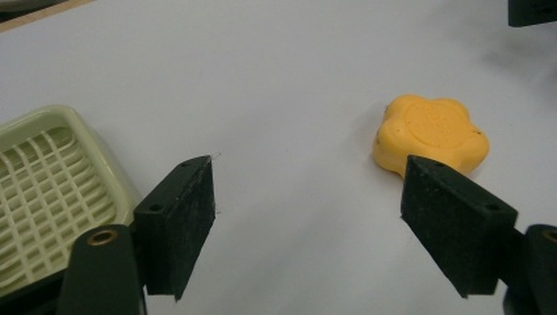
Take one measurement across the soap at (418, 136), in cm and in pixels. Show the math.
Actual size ≈ 6.4 cm
Endpoints: (376, 136), (486, 136)
Size in the image = 486 - 376 = 110 px
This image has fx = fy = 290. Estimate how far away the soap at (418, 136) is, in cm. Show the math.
Distance from the camera = focal length * actual size / size in the image = 290 * 6.4 / 110 = 16.9 cm
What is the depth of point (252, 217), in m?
0.18
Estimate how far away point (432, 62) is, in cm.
25.5
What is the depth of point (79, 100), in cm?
23.6
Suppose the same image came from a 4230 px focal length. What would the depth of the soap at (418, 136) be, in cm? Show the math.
Distance from the camera = focal length * actual size / size in the image = 4230 * 6.4 / 110 = 246.1 cm
